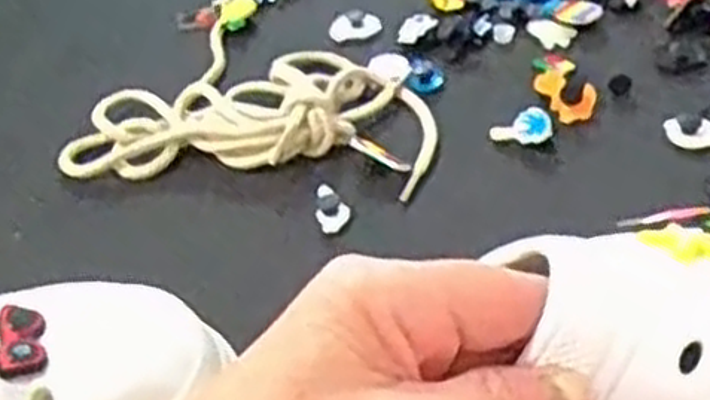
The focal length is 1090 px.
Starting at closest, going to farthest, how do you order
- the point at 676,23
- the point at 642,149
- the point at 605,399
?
1. the point at 605,399
2. the point at 642,149
3. the point at 676,23

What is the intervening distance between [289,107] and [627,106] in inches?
6.73

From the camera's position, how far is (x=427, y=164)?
0.534 metres

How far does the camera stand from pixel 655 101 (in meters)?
0.553

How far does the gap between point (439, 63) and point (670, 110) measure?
5.01 inches

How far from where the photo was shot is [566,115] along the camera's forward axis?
54.7cm

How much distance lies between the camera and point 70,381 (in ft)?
1.132

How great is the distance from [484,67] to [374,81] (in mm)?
62

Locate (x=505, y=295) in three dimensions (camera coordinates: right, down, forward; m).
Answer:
(0.036, 0.023, 0.260)

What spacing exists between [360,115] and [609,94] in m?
0.128

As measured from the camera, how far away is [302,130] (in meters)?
0.538

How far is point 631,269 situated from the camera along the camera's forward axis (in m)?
0.275

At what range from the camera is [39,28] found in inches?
27.84

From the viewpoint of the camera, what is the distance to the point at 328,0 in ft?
2.173

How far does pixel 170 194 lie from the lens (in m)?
0.540

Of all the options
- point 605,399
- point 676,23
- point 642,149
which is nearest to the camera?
point 605,399

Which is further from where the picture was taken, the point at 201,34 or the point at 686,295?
the point at 201,34

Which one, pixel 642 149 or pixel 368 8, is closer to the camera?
pixel 642 149

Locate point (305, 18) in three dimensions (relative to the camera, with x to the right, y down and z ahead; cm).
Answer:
(-3.0, -10.9, 65.5)

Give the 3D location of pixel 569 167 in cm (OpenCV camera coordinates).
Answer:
(10.4, -1.6, 52.6)

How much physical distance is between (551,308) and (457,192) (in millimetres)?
255

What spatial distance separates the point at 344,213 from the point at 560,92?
132 millimetres
